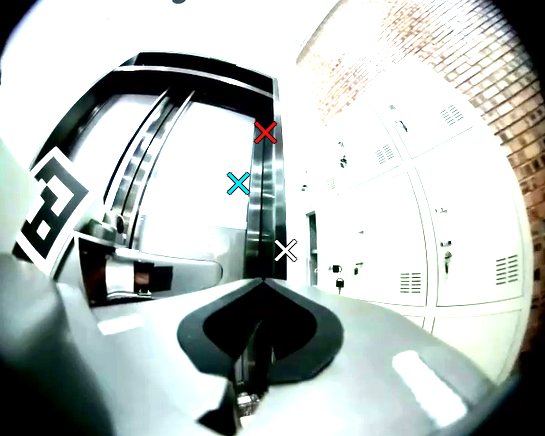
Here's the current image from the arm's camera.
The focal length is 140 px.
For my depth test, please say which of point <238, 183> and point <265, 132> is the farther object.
Point <265, 132>
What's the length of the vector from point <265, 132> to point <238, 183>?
Around 65.2 cm
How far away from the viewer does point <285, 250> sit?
Around 74.1 cm
